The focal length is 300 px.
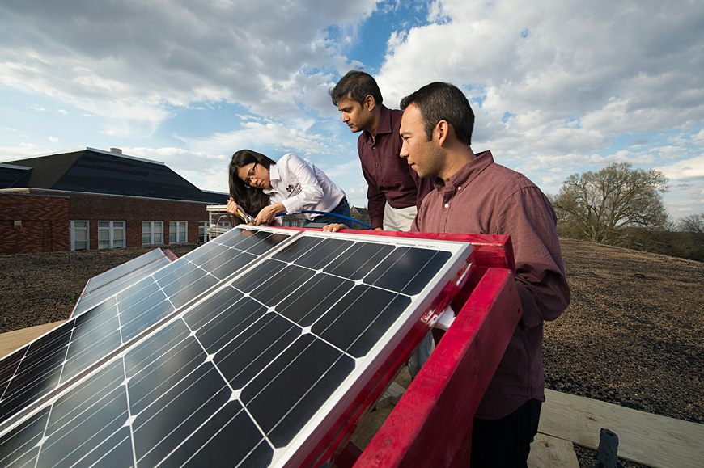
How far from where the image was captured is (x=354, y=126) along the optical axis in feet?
10.7

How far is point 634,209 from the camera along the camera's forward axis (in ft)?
109

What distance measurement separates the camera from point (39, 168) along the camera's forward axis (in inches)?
1159

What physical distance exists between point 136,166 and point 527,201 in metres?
41.7

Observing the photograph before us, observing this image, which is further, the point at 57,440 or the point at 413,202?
the point at 413,202

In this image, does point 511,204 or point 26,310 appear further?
point 26,310

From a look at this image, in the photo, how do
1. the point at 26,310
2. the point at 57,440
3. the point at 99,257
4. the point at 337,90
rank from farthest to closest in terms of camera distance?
the point at 99,257
the point at 26,310
the point at 337,90
the point at 57,440

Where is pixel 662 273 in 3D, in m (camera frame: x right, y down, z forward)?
(14.51, 1.85, 13.94)

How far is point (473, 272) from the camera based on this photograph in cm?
120

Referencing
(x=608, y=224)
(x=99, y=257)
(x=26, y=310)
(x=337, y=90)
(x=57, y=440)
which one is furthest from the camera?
(x=608, y=224)

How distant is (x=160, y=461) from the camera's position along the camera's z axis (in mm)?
855

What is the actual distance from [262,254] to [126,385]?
1145 millimetres

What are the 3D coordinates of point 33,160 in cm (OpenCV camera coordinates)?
(-3394, -785, 3178)

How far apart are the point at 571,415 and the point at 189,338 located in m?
3.64

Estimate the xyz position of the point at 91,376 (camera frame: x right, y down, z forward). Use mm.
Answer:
(-1320, 720, 1508)

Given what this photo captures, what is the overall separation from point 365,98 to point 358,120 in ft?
0.73

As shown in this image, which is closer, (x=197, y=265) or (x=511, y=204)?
(x=511, y=204)

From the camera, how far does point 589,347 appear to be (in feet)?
18.4

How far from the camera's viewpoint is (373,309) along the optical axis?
1028 millimetres

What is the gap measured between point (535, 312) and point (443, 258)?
482mm

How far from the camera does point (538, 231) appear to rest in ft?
4.59

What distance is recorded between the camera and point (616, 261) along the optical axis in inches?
693

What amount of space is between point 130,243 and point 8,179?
12.4 m
